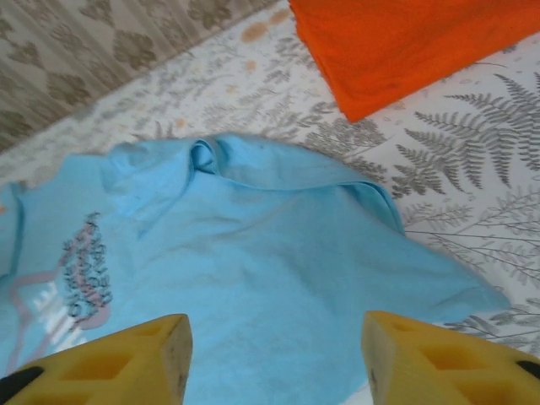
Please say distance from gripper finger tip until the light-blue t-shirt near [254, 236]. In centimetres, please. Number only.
21.4
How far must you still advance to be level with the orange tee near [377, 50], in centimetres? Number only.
29.1
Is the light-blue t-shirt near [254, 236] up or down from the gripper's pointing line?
down
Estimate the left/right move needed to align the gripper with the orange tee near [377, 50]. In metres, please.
right 0.106
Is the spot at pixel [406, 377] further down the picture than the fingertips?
yes
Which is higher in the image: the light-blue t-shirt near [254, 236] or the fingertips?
the light-blue t-shirt near [254, 236]
